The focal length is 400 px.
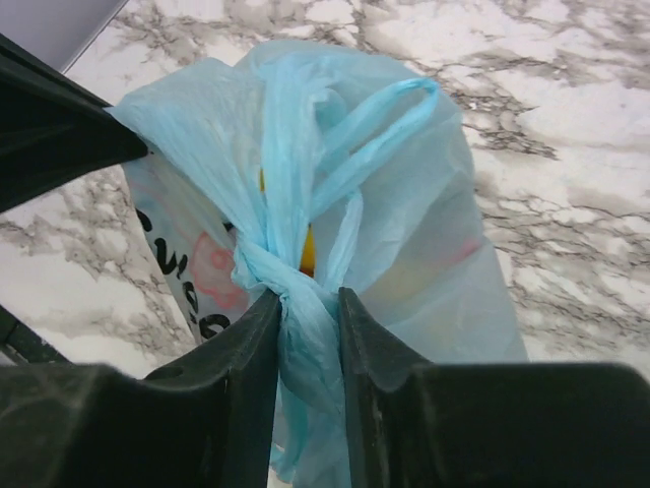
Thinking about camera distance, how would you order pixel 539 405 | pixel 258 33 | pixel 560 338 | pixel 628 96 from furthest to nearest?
pixel 258 33 → pixel 628 96 → pixel 560 338 → pixel 539 405

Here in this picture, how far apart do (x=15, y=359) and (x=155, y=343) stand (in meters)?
0.15

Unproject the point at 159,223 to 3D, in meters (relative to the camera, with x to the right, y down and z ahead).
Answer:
(-0.088, -0.012, 0.207)

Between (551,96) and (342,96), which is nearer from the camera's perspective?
(342,96)

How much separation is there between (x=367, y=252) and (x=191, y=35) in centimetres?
43.3

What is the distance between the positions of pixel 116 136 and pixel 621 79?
0.43 metres

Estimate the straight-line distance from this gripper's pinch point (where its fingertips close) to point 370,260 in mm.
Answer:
37

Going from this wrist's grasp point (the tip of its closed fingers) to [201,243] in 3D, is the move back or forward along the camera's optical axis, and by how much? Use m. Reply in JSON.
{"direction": "forward", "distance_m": 0.047}

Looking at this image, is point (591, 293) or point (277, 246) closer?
point (277, 246)

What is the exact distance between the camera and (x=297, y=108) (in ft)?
0.52

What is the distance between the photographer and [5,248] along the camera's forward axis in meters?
0.41

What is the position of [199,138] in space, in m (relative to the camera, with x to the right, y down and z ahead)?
(-0.051, -0.043, 0.159)

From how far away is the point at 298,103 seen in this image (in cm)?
16.0

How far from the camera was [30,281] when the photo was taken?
1.298ft

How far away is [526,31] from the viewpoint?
1.315 feet

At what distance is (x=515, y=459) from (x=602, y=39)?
0.49 metres

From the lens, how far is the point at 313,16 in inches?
17.82

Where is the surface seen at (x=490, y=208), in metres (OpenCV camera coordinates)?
(0.141, -0.032, 0.346)

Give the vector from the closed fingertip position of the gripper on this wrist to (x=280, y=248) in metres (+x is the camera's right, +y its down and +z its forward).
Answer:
(-0.011, -0.019, -0.008)

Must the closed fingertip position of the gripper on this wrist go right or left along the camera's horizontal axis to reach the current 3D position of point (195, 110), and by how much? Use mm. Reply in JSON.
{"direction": "left", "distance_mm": 49}

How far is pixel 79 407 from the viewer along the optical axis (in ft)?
0.11

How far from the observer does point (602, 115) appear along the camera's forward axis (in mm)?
358

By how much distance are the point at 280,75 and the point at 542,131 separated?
0.956ft

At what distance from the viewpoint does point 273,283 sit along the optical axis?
13.6 cm

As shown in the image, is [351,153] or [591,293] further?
[591,293]

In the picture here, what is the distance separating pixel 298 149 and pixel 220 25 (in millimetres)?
408

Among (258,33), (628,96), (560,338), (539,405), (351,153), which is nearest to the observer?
(539,405)
